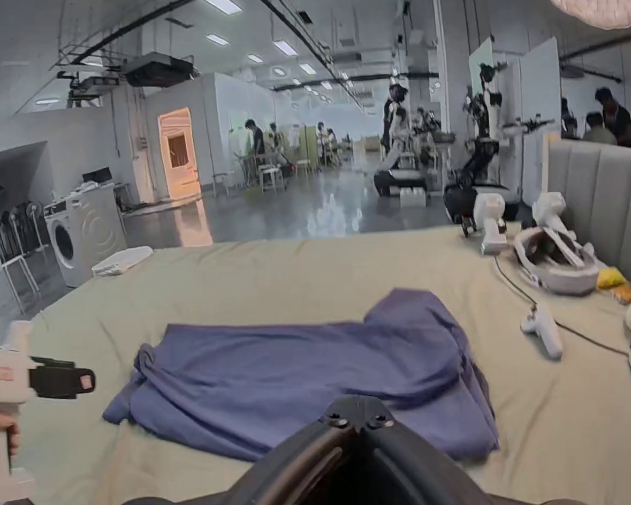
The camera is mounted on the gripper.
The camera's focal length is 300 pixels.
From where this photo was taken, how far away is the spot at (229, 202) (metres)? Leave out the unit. 5.53
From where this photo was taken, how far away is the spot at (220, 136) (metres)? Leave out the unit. 6.63
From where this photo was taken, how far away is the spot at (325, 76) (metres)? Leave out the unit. 6.76
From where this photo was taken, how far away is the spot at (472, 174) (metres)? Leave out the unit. 2.49
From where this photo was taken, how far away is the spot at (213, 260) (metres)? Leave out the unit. 1.09
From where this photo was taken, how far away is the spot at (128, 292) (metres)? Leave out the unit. 0.93
